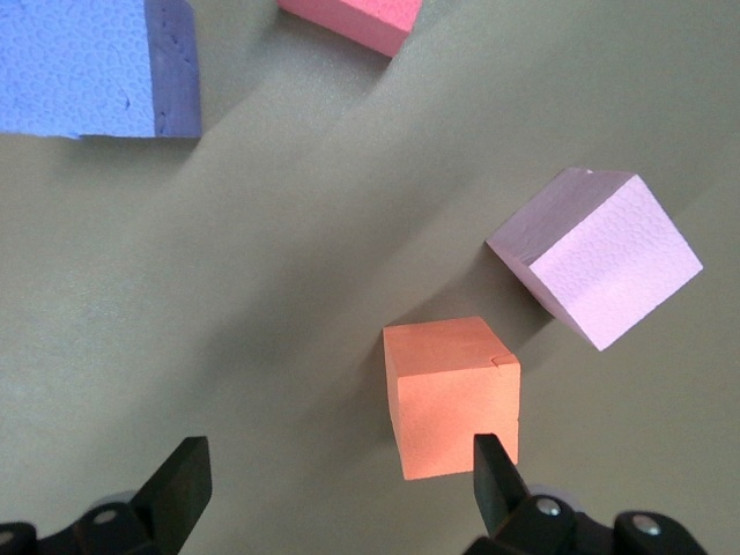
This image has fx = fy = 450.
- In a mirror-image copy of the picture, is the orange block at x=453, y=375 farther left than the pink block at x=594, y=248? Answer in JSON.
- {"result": "no"}
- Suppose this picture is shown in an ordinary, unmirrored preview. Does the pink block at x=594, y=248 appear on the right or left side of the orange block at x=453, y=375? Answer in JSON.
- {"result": "right"}
